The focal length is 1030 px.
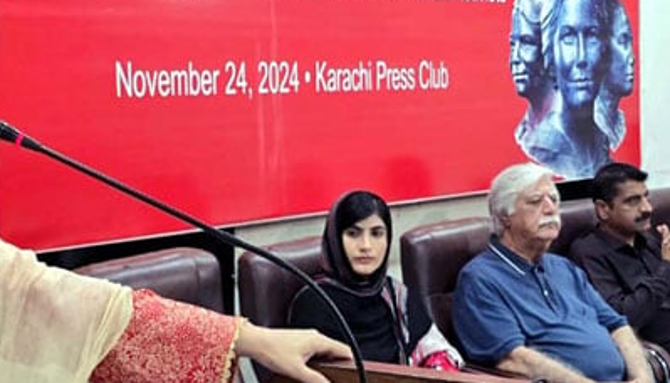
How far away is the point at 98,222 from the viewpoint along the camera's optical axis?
264cm

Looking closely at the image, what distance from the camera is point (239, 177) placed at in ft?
9.92

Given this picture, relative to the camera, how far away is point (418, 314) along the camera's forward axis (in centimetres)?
290

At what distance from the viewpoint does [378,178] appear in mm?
3495

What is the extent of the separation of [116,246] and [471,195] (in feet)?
5.31

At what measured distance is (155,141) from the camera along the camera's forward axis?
9.12 ft

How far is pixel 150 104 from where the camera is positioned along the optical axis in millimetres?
2765

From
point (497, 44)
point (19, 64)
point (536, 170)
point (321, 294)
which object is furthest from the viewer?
point (497, 44)

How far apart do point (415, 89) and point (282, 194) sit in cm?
72

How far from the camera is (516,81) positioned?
4.03 m

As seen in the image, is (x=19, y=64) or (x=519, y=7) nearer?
(x=19, y=64)

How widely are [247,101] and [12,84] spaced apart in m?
0.79

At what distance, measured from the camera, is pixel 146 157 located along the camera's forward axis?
276 cm

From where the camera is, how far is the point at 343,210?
2.73 meters

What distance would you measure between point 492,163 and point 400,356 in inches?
52.8

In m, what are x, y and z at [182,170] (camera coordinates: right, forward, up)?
(-0.43, 2.86, 0.06)

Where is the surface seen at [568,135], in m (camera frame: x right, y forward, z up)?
(0.95, 4.28, 0.23)

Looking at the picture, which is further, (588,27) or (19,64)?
(588,27)

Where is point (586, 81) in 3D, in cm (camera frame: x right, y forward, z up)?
(104, 438, 46)

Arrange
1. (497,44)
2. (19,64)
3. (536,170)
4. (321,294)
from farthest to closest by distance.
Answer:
(497,44)
(536,170)
(19,64)
(321,294)

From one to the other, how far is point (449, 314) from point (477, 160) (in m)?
0.90

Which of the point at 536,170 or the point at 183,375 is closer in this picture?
the point at 183,375

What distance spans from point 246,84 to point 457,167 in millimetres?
1073
